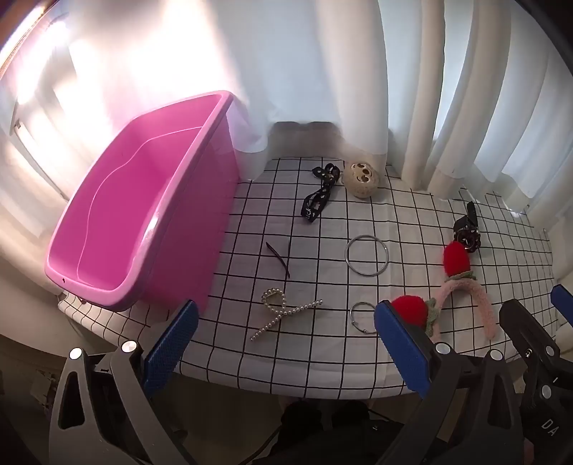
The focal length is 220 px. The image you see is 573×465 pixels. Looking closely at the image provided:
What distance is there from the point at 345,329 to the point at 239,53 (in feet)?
1.380

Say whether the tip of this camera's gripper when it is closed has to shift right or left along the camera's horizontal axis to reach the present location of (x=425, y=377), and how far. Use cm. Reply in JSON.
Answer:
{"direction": "right", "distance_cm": 5.0}

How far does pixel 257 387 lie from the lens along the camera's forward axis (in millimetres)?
250

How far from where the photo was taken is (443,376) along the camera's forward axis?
0.048 meters

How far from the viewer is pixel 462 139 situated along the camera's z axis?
24.7 centimetres

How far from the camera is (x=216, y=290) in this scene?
1.079 feet

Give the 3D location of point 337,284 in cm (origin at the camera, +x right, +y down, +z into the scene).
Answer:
(7.6, 6.9, 31.7)

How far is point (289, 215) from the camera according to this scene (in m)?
0.385

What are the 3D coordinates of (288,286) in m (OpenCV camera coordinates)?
(0.002, 0.072, 0.323)

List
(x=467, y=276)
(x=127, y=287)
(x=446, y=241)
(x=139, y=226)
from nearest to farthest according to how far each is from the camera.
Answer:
(x=127, y=287) < (x=467, y=276) < (x=446, y=241) < (x=139, y=226)

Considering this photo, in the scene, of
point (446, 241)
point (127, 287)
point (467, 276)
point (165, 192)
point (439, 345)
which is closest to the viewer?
point (439, 345)

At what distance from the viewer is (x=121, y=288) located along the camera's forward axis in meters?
0.140

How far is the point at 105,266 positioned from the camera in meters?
0.297

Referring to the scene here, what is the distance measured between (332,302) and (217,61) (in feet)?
1.306

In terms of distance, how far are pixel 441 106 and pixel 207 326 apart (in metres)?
0.535

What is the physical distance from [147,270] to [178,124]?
33.2cm

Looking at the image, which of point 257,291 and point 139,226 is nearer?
point 257,291

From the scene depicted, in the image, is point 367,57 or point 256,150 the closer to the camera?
point 367,57

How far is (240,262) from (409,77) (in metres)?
0.406

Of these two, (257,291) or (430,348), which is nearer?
(430,348)

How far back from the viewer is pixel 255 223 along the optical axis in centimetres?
38.5

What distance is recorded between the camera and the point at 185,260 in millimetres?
241

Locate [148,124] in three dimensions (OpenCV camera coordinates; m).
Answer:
(-0.283, -0.234, 0.341)

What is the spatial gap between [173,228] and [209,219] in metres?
0.098

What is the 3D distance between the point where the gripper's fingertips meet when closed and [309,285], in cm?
19.7

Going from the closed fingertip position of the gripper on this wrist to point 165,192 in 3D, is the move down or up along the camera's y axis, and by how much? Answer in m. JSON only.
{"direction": "up", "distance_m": 0.078}

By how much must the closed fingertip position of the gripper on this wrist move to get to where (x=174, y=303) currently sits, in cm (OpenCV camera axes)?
(-13.1, 4.2, 9.5)
